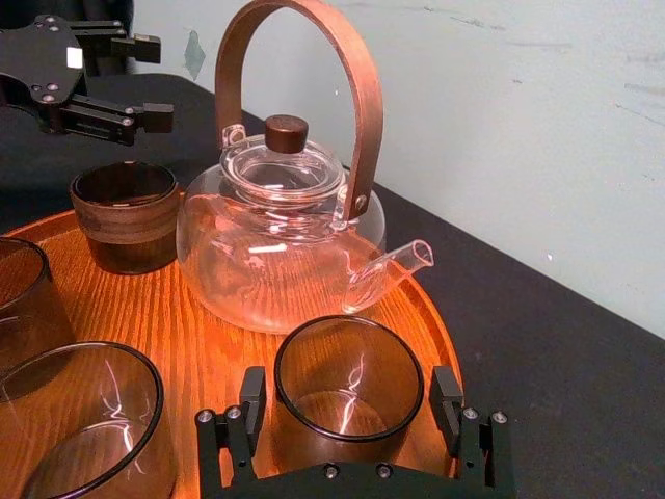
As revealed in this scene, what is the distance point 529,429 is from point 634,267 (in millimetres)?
176

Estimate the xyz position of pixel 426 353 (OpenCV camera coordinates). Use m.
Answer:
(0.061, 0.065, 0.273)

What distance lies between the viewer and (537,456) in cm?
22.5

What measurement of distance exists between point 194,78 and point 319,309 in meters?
0.663

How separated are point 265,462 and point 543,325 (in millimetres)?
233

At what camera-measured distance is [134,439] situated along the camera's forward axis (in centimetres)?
20.3

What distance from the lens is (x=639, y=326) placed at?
32.4 centimetres

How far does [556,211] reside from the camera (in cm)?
35.2

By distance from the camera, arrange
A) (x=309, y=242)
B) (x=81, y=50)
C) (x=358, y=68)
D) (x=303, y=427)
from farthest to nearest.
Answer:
(x=81, y=50), (x=309, y=242), (x=358, y=68), (x=303, y=427)

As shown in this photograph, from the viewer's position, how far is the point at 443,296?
1.077 feet

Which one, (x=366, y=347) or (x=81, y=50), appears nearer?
(x=366, y=347)

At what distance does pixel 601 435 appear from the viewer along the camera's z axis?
9.46 inches

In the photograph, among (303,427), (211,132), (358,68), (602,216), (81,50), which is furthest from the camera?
(211,132)

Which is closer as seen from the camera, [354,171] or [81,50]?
[354,171]

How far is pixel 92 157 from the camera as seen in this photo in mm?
458

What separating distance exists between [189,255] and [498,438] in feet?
0.663

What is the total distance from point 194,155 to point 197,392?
1.119 ft

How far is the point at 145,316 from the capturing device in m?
0.273

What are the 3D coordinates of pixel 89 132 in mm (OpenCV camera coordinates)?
(-161, -81, 266)

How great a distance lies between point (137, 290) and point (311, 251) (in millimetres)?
141

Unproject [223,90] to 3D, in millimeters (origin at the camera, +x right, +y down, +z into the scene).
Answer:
(-75, -111, 274)

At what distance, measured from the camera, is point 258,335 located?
0.270 meters

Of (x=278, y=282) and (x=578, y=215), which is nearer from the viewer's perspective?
(x=278, y=282)
